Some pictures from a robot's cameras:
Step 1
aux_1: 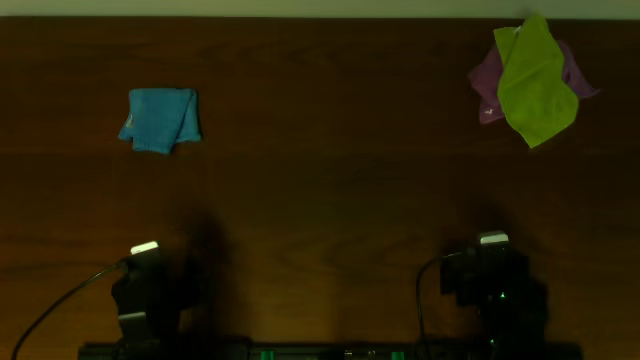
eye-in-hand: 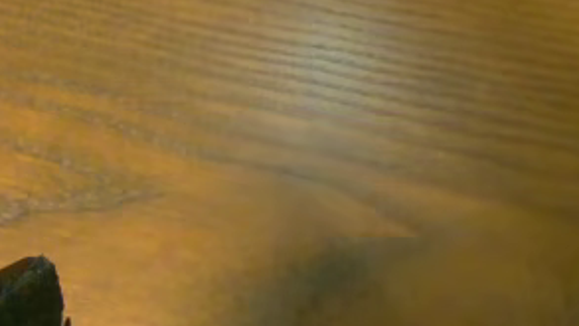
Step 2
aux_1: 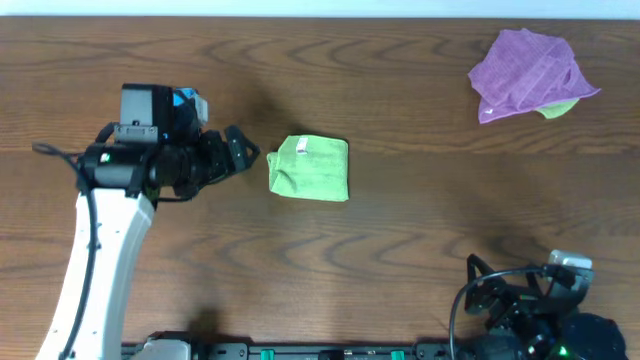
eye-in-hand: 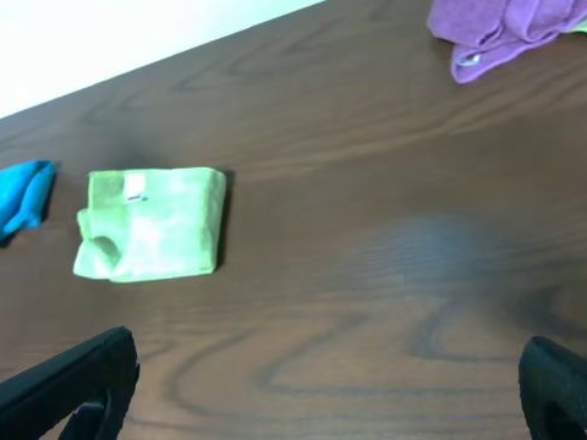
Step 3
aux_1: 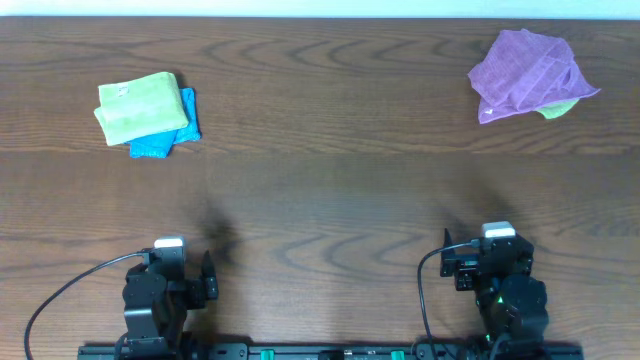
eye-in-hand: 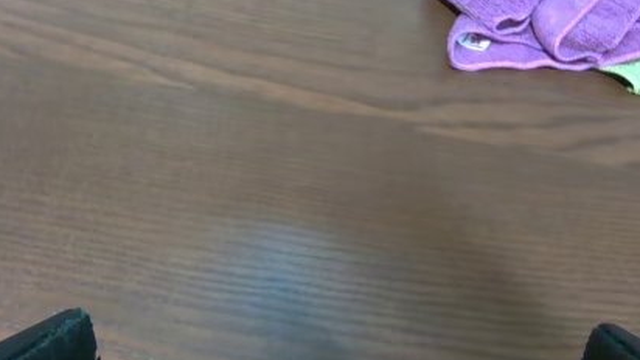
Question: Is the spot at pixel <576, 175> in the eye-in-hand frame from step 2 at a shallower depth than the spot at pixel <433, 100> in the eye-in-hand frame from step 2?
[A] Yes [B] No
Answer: A

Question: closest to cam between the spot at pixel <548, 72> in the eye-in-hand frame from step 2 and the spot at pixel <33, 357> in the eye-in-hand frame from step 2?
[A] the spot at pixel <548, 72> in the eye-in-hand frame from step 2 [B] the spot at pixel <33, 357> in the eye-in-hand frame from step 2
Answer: A

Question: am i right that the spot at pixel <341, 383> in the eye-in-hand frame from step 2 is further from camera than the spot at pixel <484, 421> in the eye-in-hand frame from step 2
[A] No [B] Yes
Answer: B

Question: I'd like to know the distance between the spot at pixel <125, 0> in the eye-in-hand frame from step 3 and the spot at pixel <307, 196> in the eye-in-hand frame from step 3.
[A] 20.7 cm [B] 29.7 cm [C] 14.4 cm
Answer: A

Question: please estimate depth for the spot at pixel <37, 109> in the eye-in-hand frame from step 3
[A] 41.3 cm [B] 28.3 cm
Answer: B

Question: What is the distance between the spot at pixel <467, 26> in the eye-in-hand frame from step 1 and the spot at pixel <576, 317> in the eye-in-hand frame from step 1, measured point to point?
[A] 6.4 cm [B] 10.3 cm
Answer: B

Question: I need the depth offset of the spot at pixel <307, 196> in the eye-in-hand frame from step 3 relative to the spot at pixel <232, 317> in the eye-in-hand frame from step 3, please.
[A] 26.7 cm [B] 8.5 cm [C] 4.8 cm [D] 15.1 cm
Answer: C

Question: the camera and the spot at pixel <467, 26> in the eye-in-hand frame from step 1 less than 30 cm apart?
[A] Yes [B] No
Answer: A

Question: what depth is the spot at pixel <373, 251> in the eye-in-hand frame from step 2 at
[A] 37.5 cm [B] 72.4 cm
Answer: A

